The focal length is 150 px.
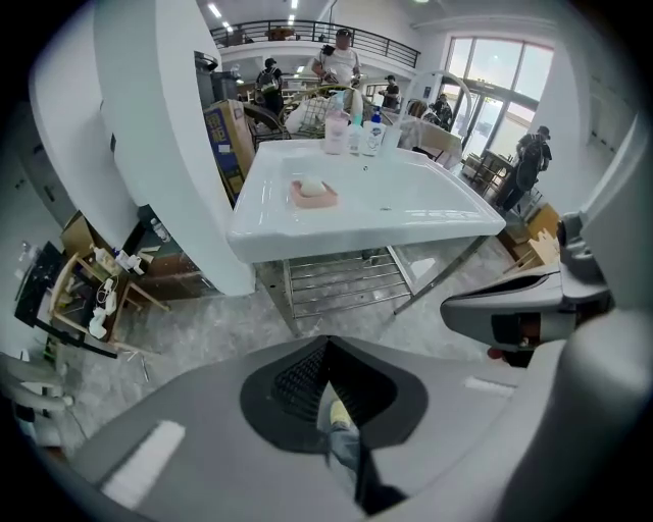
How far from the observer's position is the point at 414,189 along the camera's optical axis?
0.579m

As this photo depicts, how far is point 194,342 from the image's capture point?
0.732m

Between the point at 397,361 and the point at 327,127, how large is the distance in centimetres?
55.9

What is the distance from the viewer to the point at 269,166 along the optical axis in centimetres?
34.6

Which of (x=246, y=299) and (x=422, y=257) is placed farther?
(x=422, y=257)

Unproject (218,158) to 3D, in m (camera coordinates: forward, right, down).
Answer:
(0.677, -0.615, -0.588)

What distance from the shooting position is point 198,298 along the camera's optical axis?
90.7 cm

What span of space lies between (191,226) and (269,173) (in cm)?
44.1

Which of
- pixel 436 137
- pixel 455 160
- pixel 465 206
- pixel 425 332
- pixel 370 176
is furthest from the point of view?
pixel 455 160

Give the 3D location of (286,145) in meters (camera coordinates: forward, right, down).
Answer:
(0.443, -0.138, -0.395)

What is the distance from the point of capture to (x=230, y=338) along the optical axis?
0.787 m

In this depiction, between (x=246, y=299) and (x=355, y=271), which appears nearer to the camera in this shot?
(x=246, y=299)

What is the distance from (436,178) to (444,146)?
4.048 ft

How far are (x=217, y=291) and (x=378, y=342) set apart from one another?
42.77 inches

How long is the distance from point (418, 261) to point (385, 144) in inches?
44.03

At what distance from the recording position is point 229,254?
0.662m

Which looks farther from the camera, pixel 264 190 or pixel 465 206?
pixel 465 206

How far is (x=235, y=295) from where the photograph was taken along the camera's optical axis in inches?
37.74

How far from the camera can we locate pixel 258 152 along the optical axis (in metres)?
0.388

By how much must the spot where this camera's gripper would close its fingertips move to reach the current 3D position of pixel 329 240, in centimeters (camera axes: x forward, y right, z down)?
(10.2, -0.5, -8.3)

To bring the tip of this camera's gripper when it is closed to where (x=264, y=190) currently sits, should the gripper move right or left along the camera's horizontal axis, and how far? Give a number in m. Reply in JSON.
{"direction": "left", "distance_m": 0.124}

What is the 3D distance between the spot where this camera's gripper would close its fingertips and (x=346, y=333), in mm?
867

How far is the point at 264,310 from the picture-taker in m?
0.922

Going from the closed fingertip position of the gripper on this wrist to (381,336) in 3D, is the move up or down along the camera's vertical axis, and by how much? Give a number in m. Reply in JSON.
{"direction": "down", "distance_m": 0.421}

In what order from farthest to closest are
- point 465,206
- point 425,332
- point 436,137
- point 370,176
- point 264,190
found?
1. point 436,137
2. point 425,332
3. point 370,176
4. point 465,206
5. point 264,190

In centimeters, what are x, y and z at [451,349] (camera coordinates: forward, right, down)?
(82.4, 88.0, 62.3)

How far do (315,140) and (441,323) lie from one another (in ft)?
4.404
